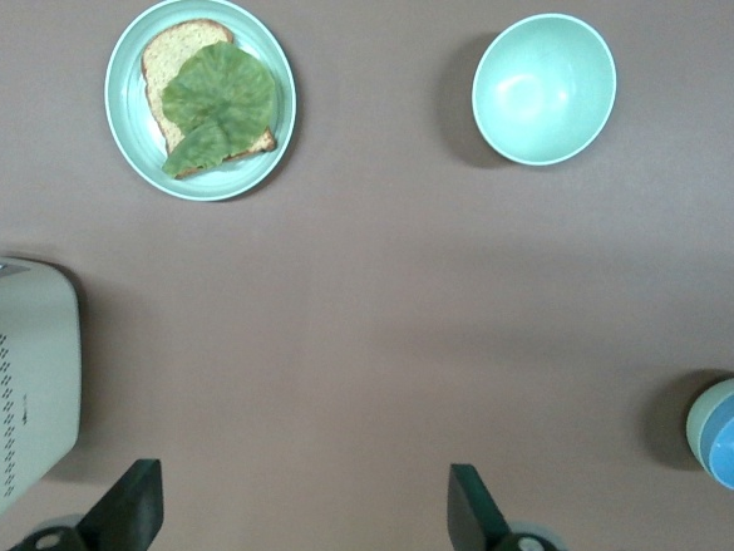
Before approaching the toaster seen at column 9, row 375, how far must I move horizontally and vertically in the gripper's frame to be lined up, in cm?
You'd move 29.6 centimeters to the left and 2.7 centimeters down.

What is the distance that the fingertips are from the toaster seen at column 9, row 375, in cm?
Close to 41.1 centimeters.

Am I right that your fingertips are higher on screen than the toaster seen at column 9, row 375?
No.

